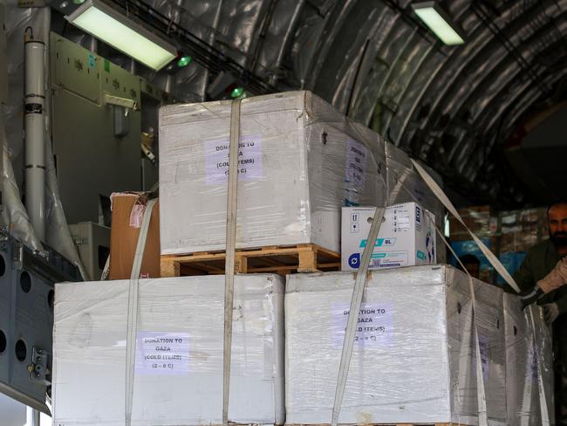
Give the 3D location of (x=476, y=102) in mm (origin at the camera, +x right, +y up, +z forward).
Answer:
(2599, 1485, 13828)

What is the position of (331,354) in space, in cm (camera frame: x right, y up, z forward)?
(23, -68, 495)

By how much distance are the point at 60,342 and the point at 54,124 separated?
267cm

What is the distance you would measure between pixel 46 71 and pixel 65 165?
2.37 ft

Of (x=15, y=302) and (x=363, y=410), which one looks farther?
(x=15, y=302)

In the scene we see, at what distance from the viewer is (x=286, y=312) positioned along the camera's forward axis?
5.04 metres

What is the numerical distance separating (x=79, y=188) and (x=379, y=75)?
472 centimetres

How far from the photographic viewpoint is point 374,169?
607 cm

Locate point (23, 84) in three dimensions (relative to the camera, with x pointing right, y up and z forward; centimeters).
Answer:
(-184, 91, 730)

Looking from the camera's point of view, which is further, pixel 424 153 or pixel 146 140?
pixel 424 153

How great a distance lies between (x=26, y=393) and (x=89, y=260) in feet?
4.97

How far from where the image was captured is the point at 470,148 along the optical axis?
14562mm

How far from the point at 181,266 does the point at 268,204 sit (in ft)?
2.61

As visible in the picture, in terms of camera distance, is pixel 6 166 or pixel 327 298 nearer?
pixel 327 298

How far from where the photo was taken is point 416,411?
4750 millimetres

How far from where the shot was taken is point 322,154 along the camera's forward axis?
5.37 m

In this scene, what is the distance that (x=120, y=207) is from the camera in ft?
19.5

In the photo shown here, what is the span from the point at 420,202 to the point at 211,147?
69.7 inches

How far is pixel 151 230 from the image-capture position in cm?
586

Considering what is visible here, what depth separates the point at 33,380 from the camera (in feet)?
19.5

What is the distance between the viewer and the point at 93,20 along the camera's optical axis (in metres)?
7.68

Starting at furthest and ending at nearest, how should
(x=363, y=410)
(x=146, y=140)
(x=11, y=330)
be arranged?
(x=146, y=140)
(x=11, y=330)
(x=363, y=410)

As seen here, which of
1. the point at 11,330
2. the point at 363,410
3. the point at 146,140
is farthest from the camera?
the point at 146,140
